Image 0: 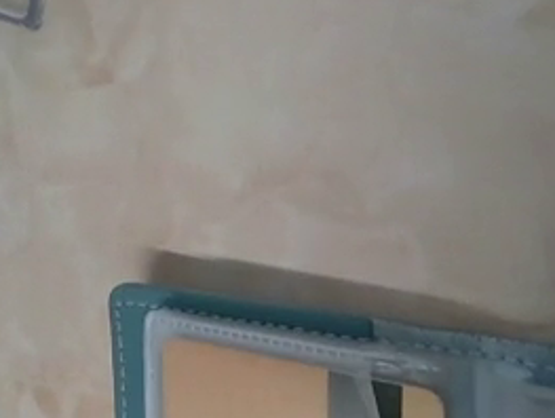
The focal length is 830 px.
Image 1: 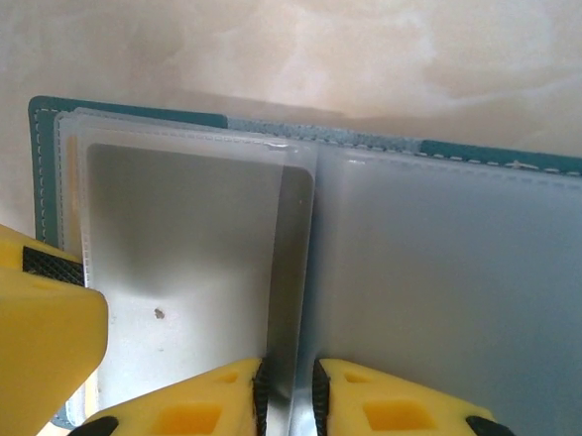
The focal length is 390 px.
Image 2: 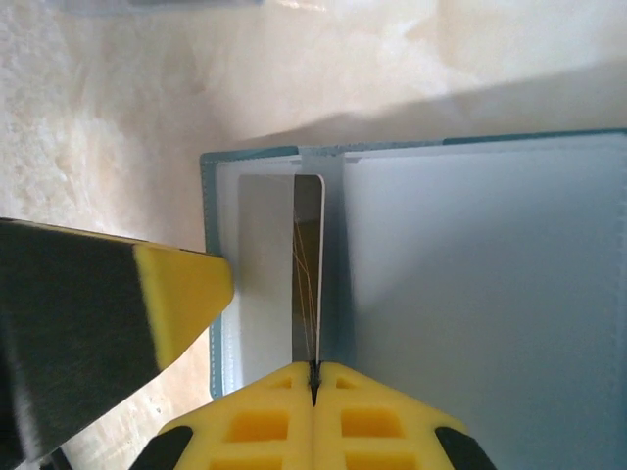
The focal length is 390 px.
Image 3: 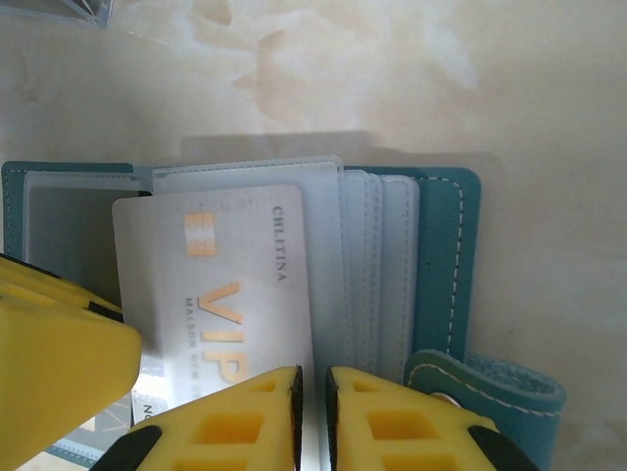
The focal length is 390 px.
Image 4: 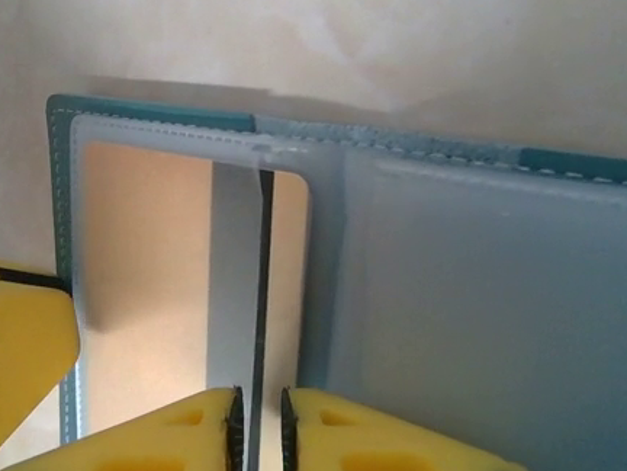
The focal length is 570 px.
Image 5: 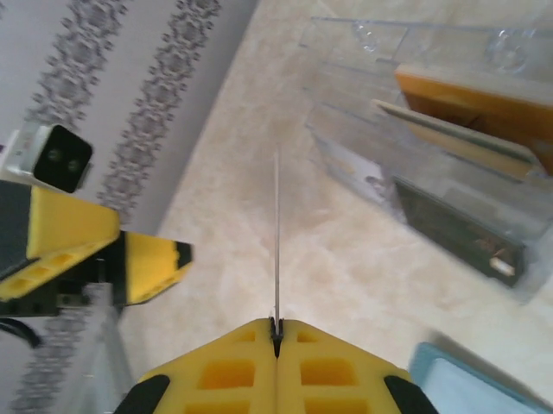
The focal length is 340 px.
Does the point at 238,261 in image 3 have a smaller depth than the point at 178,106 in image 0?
yep
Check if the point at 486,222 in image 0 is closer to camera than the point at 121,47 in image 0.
yep
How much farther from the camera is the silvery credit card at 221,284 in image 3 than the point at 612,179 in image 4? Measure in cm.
2.3 cm
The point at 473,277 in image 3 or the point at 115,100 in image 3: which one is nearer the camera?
the point at 473,277 in image 3
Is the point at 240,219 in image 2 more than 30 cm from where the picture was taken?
nope
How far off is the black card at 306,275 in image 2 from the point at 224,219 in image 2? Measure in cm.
about 5.4 cm
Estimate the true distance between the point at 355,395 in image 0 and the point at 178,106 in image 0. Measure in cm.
about 6.5 cm
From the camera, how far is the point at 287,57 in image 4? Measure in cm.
about 9.5 cm
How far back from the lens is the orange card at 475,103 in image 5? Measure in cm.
about 15.0 cm
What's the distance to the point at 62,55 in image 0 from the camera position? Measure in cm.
about 17.9 cm
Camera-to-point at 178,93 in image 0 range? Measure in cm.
about 15.6 cm
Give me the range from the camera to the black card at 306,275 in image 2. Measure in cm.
about 10.7 cm
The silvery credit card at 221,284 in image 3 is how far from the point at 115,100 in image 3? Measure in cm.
about 7.8 cm
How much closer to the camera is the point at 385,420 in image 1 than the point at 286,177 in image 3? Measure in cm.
2.2 cm
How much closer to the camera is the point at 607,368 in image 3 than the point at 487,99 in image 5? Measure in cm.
6.3 cm
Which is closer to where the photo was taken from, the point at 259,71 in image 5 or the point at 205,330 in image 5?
the point at 205,330 in image 5
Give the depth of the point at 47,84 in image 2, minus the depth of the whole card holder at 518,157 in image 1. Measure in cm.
21.4 cm
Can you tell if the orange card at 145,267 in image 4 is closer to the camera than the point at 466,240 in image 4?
nope
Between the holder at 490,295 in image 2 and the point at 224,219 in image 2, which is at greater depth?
the point at 224,219 in image 2
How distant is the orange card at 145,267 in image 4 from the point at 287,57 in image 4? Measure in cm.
about 4.7 cm
